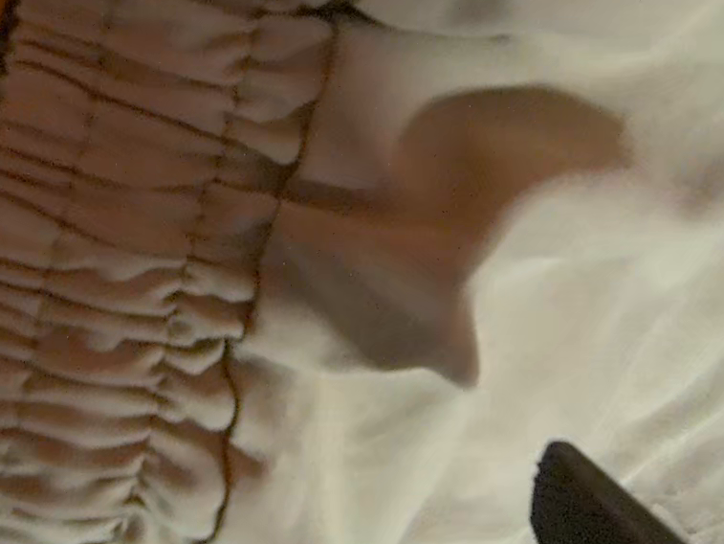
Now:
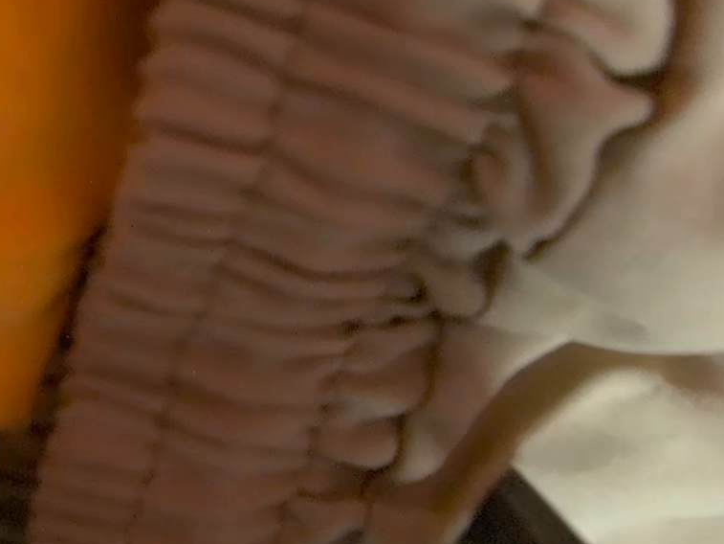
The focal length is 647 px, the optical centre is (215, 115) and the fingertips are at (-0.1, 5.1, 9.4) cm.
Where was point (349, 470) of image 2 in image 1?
[262, 165]
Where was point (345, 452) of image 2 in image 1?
[256, 142]
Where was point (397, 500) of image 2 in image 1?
[303, 200]
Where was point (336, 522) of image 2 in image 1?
[249, 211]
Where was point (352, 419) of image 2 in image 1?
[260, 110]
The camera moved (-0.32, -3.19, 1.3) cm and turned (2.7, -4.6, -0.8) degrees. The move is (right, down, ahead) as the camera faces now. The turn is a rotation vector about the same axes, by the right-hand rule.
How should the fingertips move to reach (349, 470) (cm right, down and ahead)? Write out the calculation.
Same point in image 1: (262, 165)
Lens distortion: small
With the camera's turn undone = (262, 165) rotated by (-2.7, 4.6, 0.8) degrees = (314, 197)
Parallax in y = 197 - 470 = -273 px
Pixels from centre = 197 - 115 = 82 px
Depth = (focal length × move down - pixels from centre × move ahead) / parallax = (647 × (-3.19) - 82 × 1.3) / (-273) = (-2063.93 - 106.6) / (-273) = -2170.53 / (-273) = 8.0 cm
Right of the camera ≈ 1.7 cm
Down from the camera ≈ 4.1 cm
Offset = (right, down, depth) - fingertips = (1.7, 4.1, 8.0) - (-0.1, 5.1, 9.4) = (1.8, -1.0, -1.4) cm
Between the fingers? maybe
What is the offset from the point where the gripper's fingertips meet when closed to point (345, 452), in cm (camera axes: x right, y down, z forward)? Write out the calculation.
Same point in image 1: (256, 142)
Lens distortion: small
With the camera's turn undone = (256, 142) rotated by (-2.7, 4.6, 0.8) degrees = (308, 174)
Parallax in y = 174 - 452 = -278 px
Pixels from centre = 174 - 115 = 59 px
Depth = (focal length × move down - pixels from centre × move ahead) / parallax = (647 × (-3.19) - 59 × 1.3) / (-278) = (-2063.93 - 76.7) / (-278) = -2140.63 / (-278) = 7.7 cm
Right of the camera ≈ 1.6 cm
Down from the camera ≈ 3.7 cm
Offset = (right, down, depth) - fingertips = (1.6, 3.7, 7.7) - (-0.1, 5.1, 9.4) = (1.7, -1.4, -1.7) cm
Between the fingers? no
